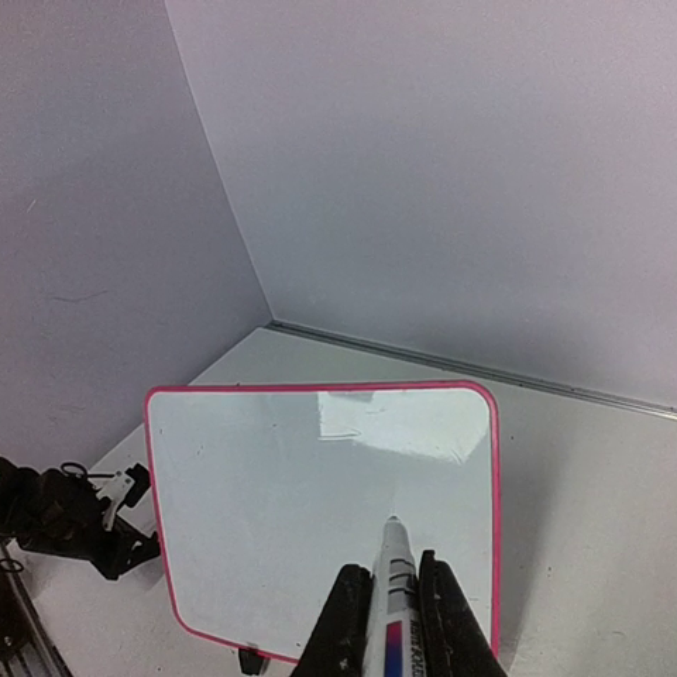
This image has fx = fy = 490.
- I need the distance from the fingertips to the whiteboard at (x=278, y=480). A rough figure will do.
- approx 13 in
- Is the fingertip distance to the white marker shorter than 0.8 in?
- no
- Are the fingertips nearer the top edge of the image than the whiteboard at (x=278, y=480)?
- no
